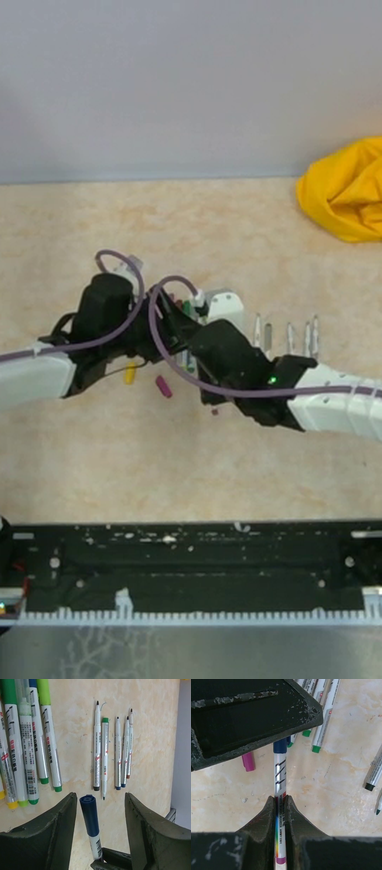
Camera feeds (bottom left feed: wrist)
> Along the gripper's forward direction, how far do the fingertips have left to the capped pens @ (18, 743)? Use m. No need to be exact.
0.05 m
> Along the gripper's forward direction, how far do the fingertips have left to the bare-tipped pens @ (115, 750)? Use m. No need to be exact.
0.15 m
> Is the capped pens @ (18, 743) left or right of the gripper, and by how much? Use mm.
Left: 77 mm
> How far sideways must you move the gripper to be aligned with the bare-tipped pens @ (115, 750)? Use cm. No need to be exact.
Right: 3 cm
